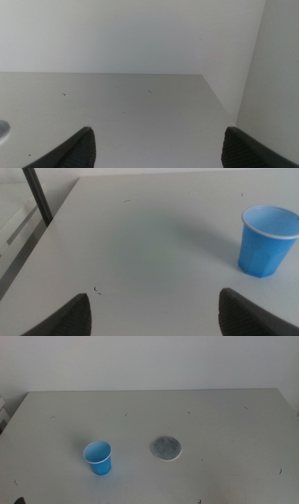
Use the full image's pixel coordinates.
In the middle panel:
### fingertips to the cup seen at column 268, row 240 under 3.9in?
nope

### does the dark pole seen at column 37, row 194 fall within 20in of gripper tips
yep

